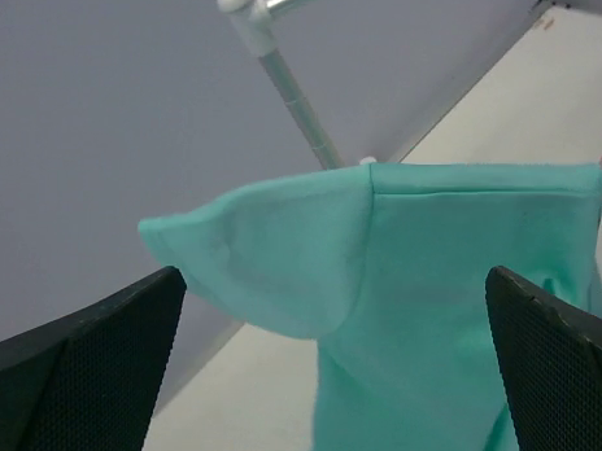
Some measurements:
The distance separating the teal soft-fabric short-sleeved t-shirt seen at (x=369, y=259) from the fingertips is 14.4 centimetres.
